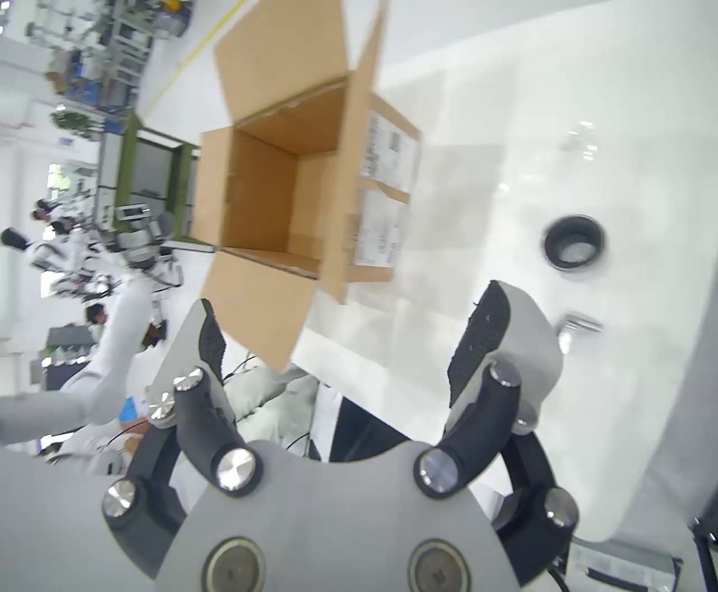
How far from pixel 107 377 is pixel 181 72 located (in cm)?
402.0

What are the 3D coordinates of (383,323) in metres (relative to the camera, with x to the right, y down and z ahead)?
(0.058, 0.068, 0.456)

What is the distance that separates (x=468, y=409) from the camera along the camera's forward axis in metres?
0.07

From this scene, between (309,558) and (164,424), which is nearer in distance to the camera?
(309,558)

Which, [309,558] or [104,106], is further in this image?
[104,106]

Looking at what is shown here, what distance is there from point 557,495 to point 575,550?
15.49 inches

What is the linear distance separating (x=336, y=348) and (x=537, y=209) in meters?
0.40

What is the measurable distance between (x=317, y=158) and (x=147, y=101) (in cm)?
532.8

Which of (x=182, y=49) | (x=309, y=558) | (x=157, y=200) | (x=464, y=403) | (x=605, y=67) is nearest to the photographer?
(x=309, y=558)

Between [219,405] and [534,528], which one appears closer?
[534,528]

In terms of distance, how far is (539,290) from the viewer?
30.3 cm

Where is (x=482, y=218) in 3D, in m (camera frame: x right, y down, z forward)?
(0.176, -0.086, 0.346)

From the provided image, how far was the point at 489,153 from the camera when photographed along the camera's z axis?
1.115 ft

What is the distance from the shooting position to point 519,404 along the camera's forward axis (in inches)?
2.89

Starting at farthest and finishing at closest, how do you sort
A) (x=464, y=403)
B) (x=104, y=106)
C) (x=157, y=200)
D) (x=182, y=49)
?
1. (x=104, y=106)
2. (x=182, y=49)
3. (x=157, y=200)
4. (x=464, y=403)

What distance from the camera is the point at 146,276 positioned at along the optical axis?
2.008 feet

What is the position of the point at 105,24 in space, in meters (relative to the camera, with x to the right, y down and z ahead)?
(-3.513, -3.748, 3.317)

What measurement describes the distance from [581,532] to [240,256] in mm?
608

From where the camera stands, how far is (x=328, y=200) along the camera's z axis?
1.743 feet

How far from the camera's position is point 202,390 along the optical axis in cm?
7.6

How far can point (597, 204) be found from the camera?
10.40 inches

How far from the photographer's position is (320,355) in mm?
566

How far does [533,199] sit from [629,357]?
0.647 ft
